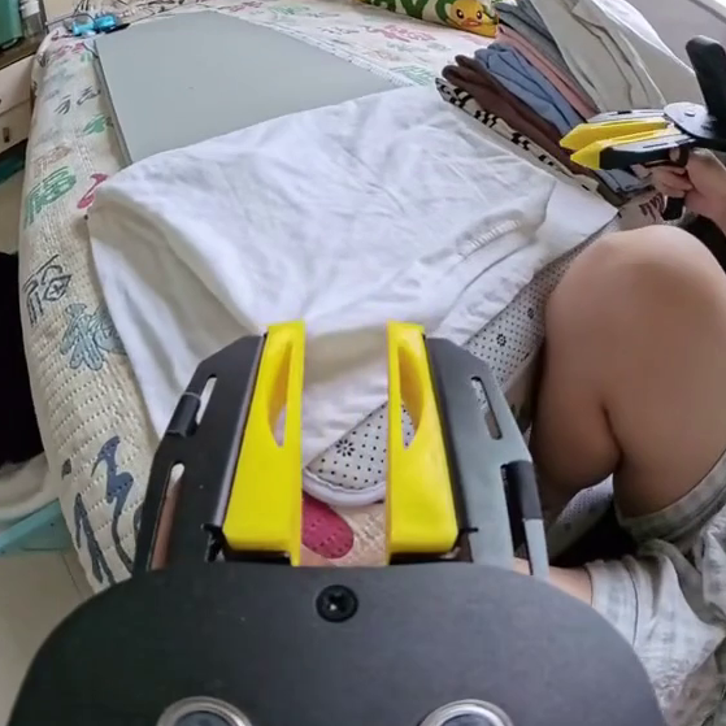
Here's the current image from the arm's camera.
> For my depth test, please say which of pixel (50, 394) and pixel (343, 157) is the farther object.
pixel (343, 157)
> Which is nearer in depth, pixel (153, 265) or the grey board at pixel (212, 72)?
pixel (153, 265)
